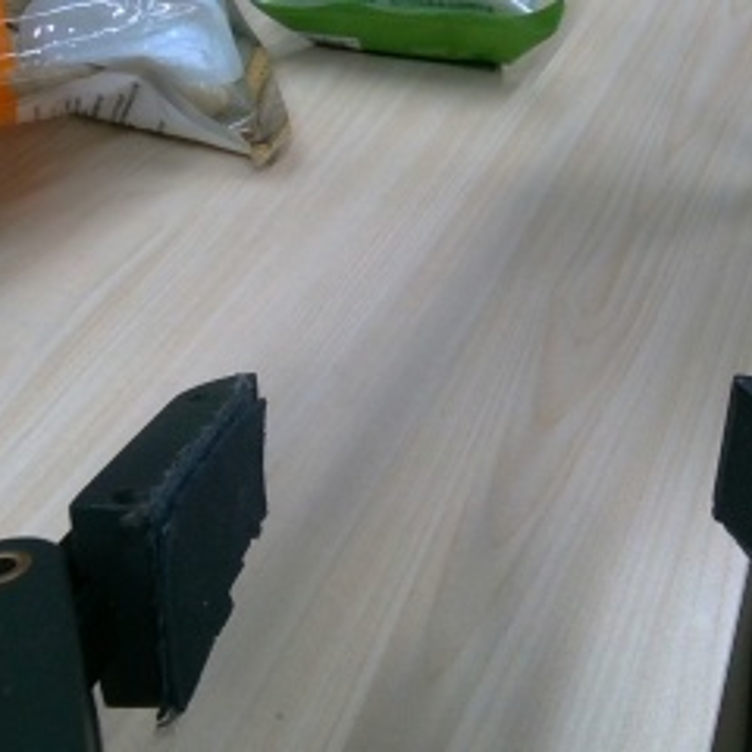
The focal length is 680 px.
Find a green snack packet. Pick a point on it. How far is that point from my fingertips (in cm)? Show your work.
Where the fingertips would meet: pixel (494, 415), depth ≈ 11.2 cm
Green snack packet: pixel (443, 29), depth ≈ 30.1 cm
Forward = object depth - fingertip depth = 30.1 - 11.2 = 18.9 cm
Right of the fingertips ≈ -0.4 cm
Down from the fingertips ≈ -16.1 cm
Distance = sqrt(forward^2 + right^2 + down^2) = sqrt(18.9^2 + (-0.4)^2 + (-16.1)^2) = 24.8 cm
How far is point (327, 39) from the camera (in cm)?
32.4
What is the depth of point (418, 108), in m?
0.308
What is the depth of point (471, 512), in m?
0.197
